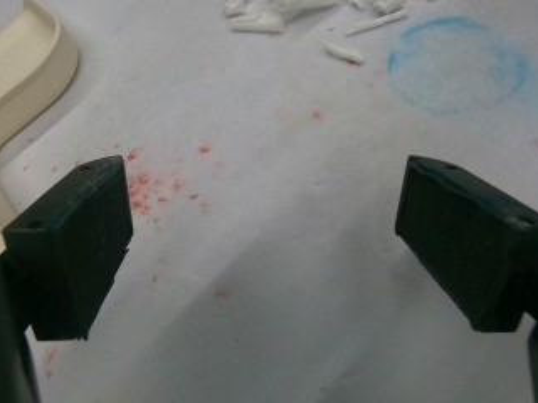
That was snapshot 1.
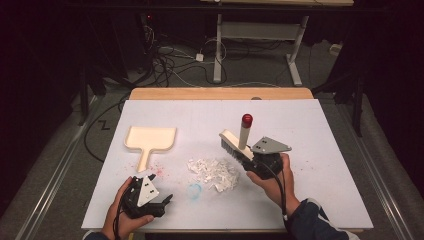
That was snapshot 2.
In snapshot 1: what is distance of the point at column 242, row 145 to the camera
approximately 14.1 cm
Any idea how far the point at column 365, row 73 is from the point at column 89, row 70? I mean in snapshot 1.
approximately 13.8 cm
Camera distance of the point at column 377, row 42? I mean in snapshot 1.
approximately 15.2 cm
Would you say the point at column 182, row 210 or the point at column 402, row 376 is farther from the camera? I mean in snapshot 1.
the point at column 182, row 210
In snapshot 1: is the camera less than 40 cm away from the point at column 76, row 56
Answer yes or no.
yes
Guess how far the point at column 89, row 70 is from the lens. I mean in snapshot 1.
approximately 18.4 cm
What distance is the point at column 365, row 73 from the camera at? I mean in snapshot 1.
approximately 14.5 cm
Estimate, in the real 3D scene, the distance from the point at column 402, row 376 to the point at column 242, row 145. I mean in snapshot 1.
approximately 9.2 cm
